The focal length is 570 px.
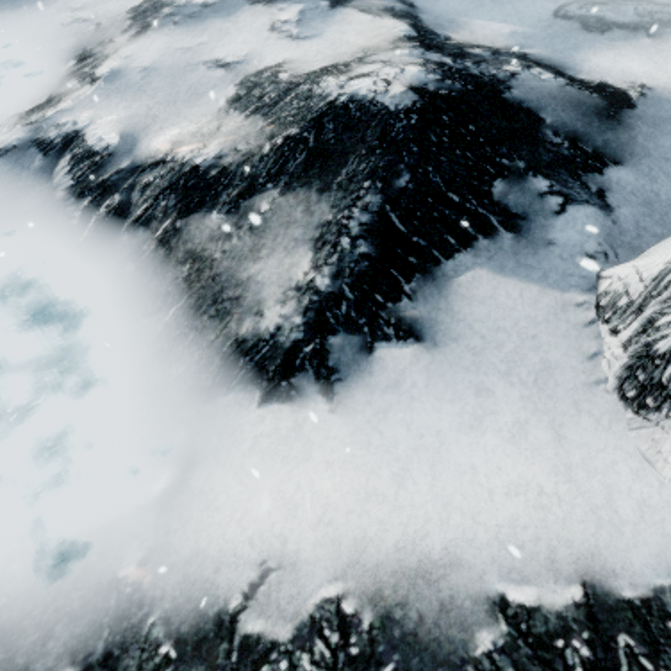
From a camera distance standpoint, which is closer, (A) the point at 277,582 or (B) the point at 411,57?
(A) the point at 277,582

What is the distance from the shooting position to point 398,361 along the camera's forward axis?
12.8 feet

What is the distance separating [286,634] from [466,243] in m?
2.80

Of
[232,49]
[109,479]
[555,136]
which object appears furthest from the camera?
[232,49]

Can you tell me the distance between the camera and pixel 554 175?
15.0 feet

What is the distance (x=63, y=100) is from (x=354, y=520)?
6.18m

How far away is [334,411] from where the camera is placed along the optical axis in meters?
3.77

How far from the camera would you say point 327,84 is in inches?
203

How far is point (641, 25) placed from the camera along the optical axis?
6.39 m

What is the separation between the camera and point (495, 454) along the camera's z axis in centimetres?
346

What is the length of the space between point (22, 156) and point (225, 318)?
3675mm

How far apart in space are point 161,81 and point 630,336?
5.72 m

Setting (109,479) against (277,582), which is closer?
(277,582)

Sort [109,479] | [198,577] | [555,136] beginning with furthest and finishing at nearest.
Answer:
[555,136] → [109,479] → [198,577]

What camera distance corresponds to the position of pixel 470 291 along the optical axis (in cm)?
413

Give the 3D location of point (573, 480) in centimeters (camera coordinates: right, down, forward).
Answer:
(134, 80, 332)

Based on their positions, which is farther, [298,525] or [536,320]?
[536,320]

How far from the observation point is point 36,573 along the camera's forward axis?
345 centimetres

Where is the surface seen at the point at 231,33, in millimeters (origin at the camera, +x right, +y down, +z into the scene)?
(-1335, -3870, 6903)

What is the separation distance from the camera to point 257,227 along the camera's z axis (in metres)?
4.64

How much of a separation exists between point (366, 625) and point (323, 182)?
3.16 metres

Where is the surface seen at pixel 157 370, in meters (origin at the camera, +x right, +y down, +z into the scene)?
(-1.30, 0.23, 4.25)

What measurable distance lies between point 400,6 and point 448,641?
7.42 m
